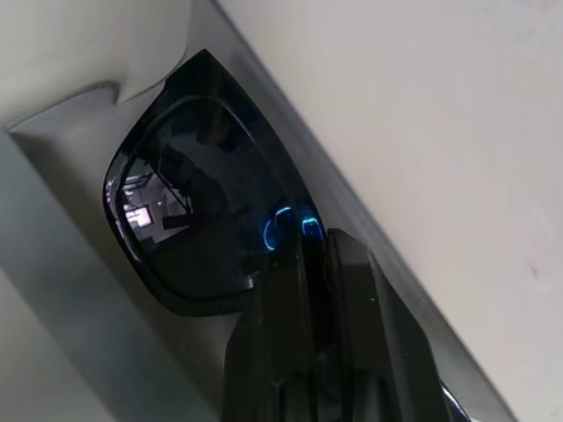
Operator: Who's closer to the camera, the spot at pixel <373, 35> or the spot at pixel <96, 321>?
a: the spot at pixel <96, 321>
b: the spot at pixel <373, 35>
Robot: a
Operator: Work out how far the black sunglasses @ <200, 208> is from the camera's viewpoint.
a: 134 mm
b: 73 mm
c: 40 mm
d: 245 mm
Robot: a
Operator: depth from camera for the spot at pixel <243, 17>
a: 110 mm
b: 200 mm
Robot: b
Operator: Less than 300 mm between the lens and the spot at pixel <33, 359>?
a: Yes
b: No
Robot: a
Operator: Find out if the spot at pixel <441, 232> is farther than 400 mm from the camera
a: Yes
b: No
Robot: b
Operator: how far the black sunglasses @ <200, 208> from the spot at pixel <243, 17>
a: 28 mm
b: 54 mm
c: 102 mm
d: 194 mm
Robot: c
